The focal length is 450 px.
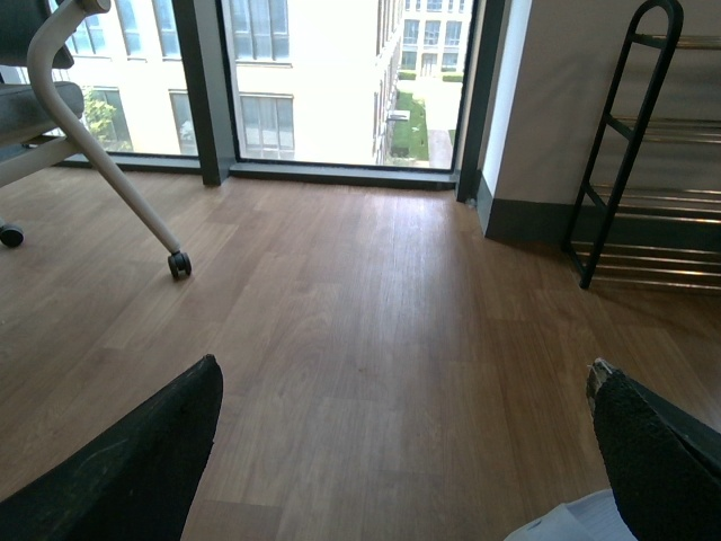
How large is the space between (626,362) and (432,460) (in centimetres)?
41.8

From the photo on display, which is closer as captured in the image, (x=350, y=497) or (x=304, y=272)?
(x=350, y=497)

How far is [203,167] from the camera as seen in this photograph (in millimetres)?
1494

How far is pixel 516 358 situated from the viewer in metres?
0.783

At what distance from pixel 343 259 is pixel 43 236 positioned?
2.475ft

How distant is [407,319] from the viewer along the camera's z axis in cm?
87.2

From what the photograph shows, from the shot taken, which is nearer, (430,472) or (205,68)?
(430,472)

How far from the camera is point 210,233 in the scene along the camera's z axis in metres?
1.162

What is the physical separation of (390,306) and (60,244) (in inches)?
32.33

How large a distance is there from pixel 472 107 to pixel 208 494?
46.41 inches

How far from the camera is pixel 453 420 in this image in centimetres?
67.0

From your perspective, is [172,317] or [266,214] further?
[266,214]

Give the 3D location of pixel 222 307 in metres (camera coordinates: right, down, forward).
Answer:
(-0.271, 0.059, 0.885)

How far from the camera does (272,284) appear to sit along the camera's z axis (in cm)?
96.2

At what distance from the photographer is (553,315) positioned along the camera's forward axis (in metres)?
0.901

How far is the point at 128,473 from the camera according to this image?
6.7 centimetres

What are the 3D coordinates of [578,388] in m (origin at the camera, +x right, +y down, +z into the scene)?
(0.355, 0.181, 0.729)
